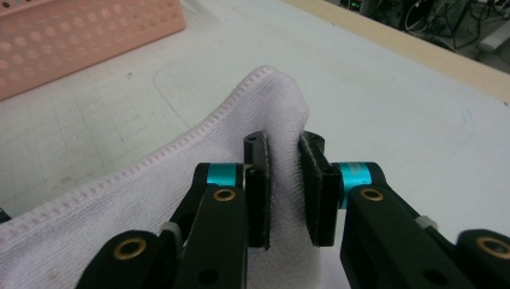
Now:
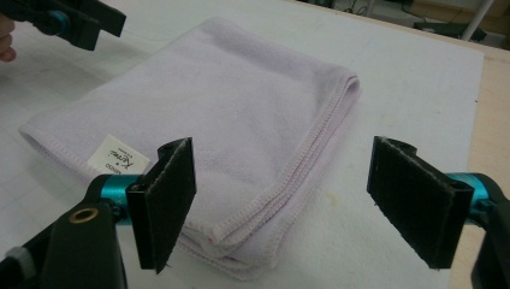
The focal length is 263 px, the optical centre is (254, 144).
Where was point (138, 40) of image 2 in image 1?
[180, 131]
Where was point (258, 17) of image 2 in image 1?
[357, 98]
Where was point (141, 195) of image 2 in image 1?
on the gripper
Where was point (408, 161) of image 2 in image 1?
on the gripper
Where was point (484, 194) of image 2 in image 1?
on the gripper
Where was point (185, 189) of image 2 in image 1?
on the gripper
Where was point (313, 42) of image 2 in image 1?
[447, 187]
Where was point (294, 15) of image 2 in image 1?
[420, 98]
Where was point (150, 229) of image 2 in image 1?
on the gripper
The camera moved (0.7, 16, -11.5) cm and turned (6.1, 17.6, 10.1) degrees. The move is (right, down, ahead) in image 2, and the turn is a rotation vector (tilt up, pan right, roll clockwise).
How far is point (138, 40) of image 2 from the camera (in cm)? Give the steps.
Same point in image 1: (180, 131)
Lens distortion: small
With the camera's turn undone = (180, 131) rotated by (-6.1, -17.6, -10.1) degrees = (82, 182)
Parallax in y = 182 − 40 = 142 px
Pixels from centre = 182 − 144 = 38 px
Depth = (focal length × move down − pixels from centre × move ahead) / parallax = (263 × 16 − 38 × (-11.5)) / 142 = (4208 − (-437)) / 142 = 4645 / 142 = 32.7 cm
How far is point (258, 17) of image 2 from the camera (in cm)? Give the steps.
Same point in image 1: (357, 98)
Lens distortion: small
With the camera's turn undone = (357, 98) rotated by (-6.1, -17.6, -10.1) degrees = (265, 119)
Parallax in y = 119 − 17 = 102 px
Pixels from centre = 119 − 144 = -25 px
Depth = (focal length × move down − pixels from centre × move ahead) / parallax = (263 × 16 − (-25) × (-11.5)) / 102 = (4208 − 287.5) / 102 = 3920.5 / 102 = 38.4 cm
